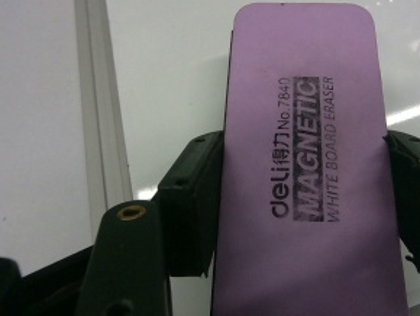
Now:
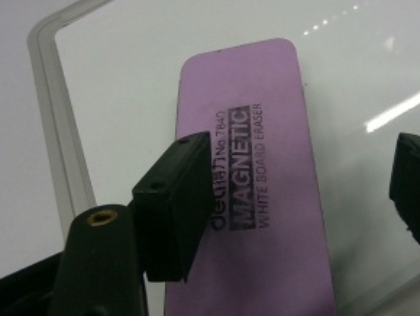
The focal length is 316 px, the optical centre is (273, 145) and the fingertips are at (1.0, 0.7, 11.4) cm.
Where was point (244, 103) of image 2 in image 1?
[312, 73]
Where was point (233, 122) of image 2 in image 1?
[300, 94]
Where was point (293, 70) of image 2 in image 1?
[370, 45]
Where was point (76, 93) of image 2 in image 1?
[116, 25]
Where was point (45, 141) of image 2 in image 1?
[78, 72]
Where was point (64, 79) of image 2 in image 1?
[106, 8]
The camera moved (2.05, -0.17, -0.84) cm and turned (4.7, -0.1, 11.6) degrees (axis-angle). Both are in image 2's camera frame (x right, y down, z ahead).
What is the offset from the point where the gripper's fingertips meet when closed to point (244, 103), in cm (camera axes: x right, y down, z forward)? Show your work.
Same point in image 1: (312, 73)
Lens distortion: small
Without the rotation = (312, 73) rotated by (-4.7, 0.1, -11.6) degrees = (299, 93)
Shift in x = 299 - 244 = 55 px
Pixels from centre = 299 - 273 = 26 px
Depth = (focal length * move right - pixels from centre * move ahead) / shift = (316 * 2.05 - 26 * (-0.84)) / 55 = (647.8 - (-21.84)) / 55 = 669.64 / 55 = 12.2 cm
Right of the camera = (x - centre x) * depth / focal length = (244 - 273) * 12.2 / 316 = -1.1 cm
Down from the camera = (y - centre y) * depth / focal length = (103 - 145) * 12.2 / 316 = -1.6 cm
Offset = (right, down, depth) - fingertips = (-1.1, -1.6, 12.2) - (1.0, 0.7, 11.4) = (-2.1, -2.3, 0.8) cm
Is that point where the fingertips would close? no
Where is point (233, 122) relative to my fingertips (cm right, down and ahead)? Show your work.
Same point in image 1: (300, 94)
Lens distortion: small
Without the rotation = (300, 94) rotated by (-4.7, 0.1, -11.6) degrees = (292, 116)
Shift in x = 292 - 233 = 59 px
Pixels from centre = 292 - 273 = 19 px
Depth = (focal length * move right - pixels from centre * move ahead) / shift = (316 * 2.05 - 19 * (-0.84)) / 59 = (647.8 - (-15.96)) / 59 = 663.76 / 59 = 11.3 cm
Right of the camera = (x - centre x) * depth / focal length = (233 - 273) * 11.3 / 316 = -1.4 cm
Down from the camera = (y - centre y) * depth / focal length = (122 - 145) * 11.3 / 316 = -0.8 cm
Offset = (right, down, depth) - fingertips = (-1.4, -0.8, 11.3) - (1.0, 0.7, 11.4) = (-2.4, -1.5, -0.1) cm
Is that point where the fingertips would close? maybe
